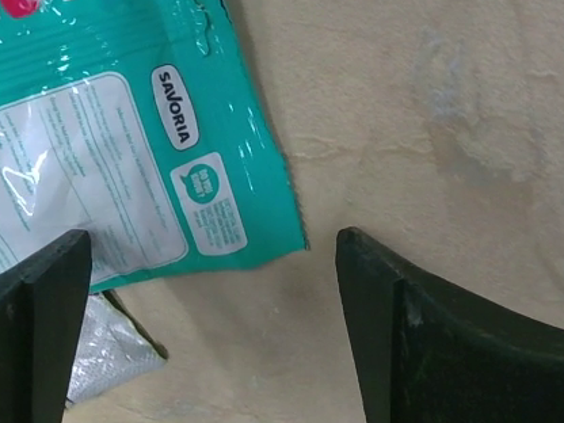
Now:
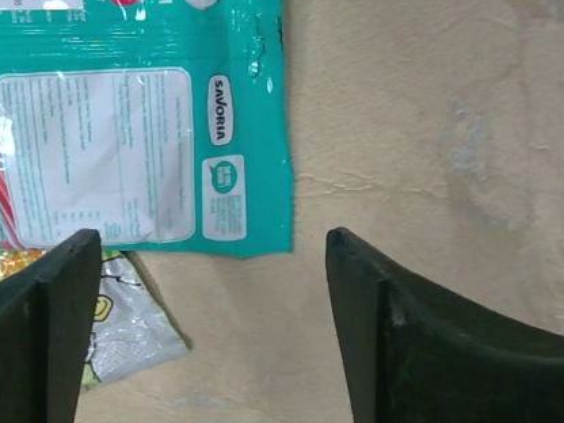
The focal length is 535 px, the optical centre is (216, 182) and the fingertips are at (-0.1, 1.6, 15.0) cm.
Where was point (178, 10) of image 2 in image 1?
[88, 3]
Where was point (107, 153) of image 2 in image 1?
[60, 189]
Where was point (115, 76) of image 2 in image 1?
[39, 102]
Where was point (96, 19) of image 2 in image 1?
out of view
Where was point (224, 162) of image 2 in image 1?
[197, 166]
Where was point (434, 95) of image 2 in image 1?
[398, 27]
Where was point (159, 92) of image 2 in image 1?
[95, 107]
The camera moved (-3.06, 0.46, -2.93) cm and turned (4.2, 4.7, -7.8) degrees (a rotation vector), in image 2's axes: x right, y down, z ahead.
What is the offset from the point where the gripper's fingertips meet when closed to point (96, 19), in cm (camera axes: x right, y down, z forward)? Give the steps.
Same point in image 1: out of view, so can't triangulate
Depth by eye: about 15.4 cm
Right of the camera = (x - centre x) * depth / focal length = (96 - 216) * 15.4 / 535 = -3.5 cm
Down from the camera = (y - centre y) * depth / focal length = (19 - 182) * 15.4 / 535 = -4.7 cm
Offset = (right, down, depth) - fingertips = (-3.5, -4.7, 15.4) - (-0.1, 1.6, 15.0) = (-3.4, -6.3, 0.4) cm
Between the fingers? no
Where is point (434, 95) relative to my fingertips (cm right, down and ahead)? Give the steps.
Same point in image 1: (398, 27)
Lens distortion: small
Corrected for the turn = (398, 27) rotated by (-4.2, -4.7, 7.8) degrees = (364, 94)
Disparity in x = 364 - 434 = -70 px
Pixels from centre = 364 - 216 = 148 px
Depth = (focal length * move right - pixels from centre * move ahead) / disparity = (535 * (-3.06) - 148 * (-2.93)) / (-70) = (-1637.1 - (-433.64)) / (-70) = -1203.46 / (-70) = 17.2 cm
Right of the camera = (x - centre x) * depth / focal length = (434 - 216) * 17.2 / 535 = 7.0 cm
Down from the camera = (y - centre y) * depth / focal length = (95 - 182) * 17.2 / 535 = -2.8 cm
Offset = (right, down, depth) - fingertips = (7.0, -2.8, 17.2) - (-0.1, 1.6, 15.0) = (7.1, -4.4, 2.2) cm
Between the fingers? no
